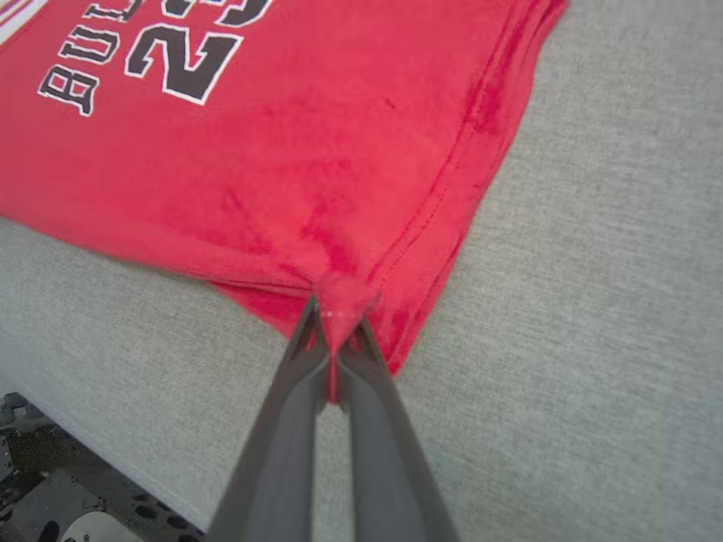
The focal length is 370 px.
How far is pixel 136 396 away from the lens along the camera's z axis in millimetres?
165

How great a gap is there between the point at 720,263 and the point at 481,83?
4.16 inches

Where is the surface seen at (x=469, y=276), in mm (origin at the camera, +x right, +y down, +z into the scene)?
(40, 2, 145)

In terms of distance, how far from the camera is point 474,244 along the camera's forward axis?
0.147 metres

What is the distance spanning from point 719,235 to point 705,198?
0.046 feet

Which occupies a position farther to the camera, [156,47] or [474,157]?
[156,47]

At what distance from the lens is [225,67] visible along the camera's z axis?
0.190 meters

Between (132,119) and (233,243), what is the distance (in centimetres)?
11.0

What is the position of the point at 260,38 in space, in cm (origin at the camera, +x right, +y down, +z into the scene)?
(-5.4, -12.5, 19.1)

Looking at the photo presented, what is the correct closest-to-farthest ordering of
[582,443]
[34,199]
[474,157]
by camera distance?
1. [582,443]
2. [474,157]
3. [34,199]

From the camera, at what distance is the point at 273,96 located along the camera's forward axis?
0.177 m

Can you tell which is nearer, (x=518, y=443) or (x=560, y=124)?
(x=518, y=443)

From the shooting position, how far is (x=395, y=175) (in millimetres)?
152

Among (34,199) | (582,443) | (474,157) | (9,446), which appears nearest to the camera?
(582,443)

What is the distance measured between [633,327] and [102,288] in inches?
9.13

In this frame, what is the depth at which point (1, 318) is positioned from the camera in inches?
7.79

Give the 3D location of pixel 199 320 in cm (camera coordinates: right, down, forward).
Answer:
(-7.5, 2.3, 16.4)

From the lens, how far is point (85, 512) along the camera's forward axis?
359 millimetres

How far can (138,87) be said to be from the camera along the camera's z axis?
20.2 centimetres

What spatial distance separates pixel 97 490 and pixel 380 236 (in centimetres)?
44.8

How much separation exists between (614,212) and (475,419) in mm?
89

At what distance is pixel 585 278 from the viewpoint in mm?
137

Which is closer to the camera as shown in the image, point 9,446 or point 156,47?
point 156,47
